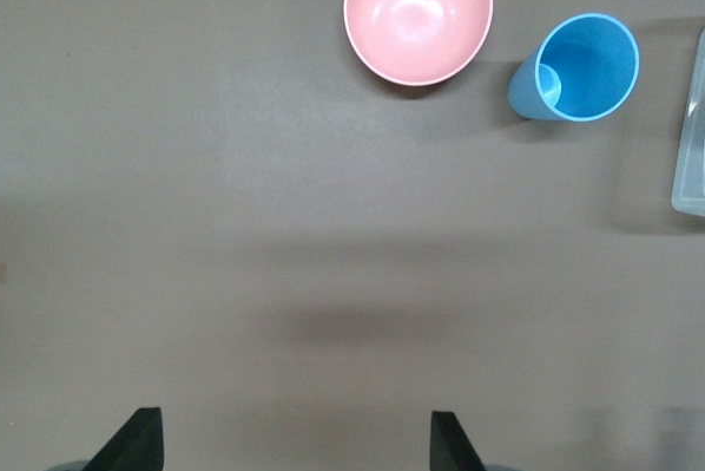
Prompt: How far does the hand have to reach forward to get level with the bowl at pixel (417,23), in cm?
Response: Approx. 31.8 cm.

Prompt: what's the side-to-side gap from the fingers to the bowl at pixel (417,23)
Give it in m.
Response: Right: 0.100 m.

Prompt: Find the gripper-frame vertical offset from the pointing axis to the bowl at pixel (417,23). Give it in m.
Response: Up: 0.255 m.

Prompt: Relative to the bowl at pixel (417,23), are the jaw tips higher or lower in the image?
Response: Lower.

